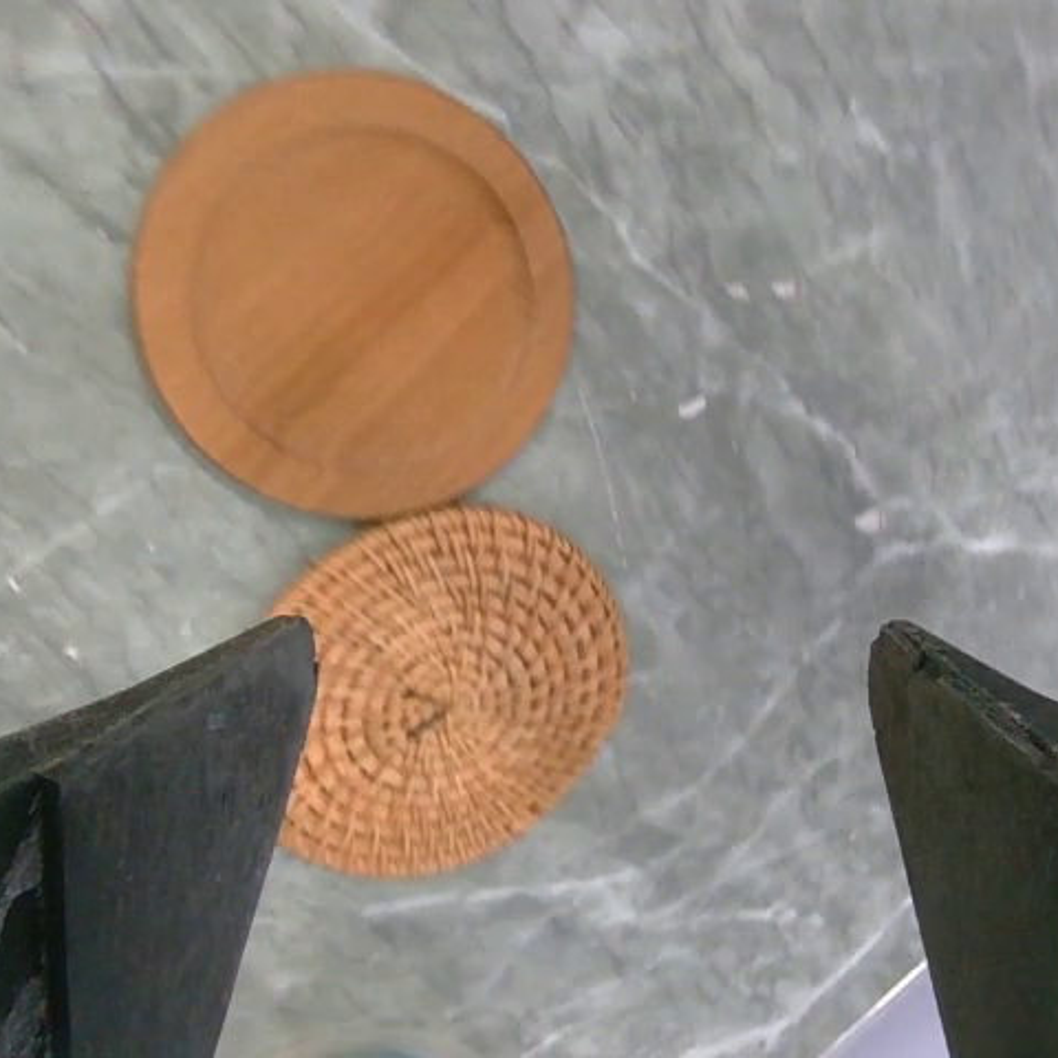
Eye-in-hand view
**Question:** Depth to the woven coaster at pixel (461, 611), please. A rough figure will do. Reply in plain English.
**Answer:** The depth of the woven coaster at pixel (461, 611) is 0.23m.

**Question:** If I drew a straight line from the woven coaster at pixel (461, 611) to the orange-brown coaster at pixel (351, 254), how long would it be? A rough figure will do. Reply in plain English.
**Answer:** Straight-line distance, the woven coaster at pixel (461, 611) to the orange-brown coaster at pixel (351, 254): 0.09m.

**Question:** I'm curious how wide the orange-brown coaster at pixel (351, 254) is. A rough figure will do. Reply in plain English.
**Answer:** A grasp on the orange-brown coaster at pixel (351, 254) requires a jaw opening of about 0.09m.

